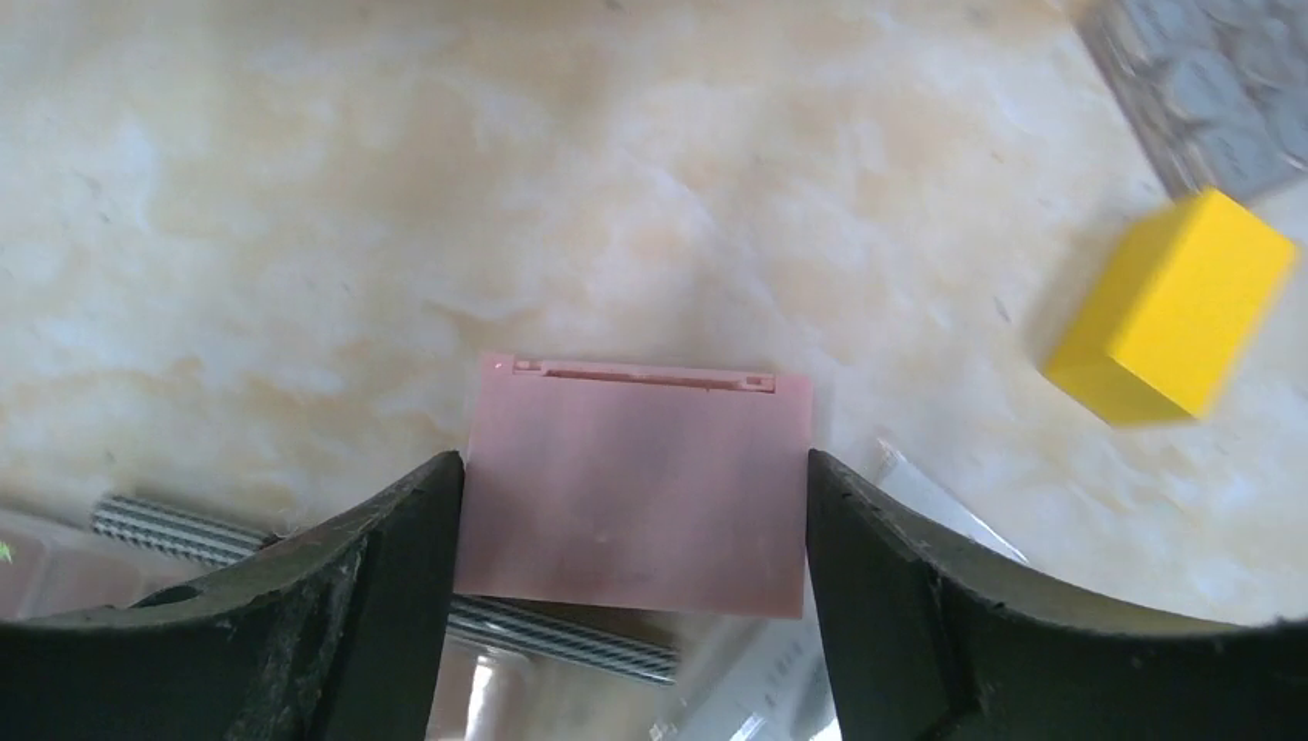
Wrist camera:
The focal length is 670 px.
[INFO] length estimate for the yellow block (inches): 2.2
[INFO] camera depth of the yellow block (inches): 5.9
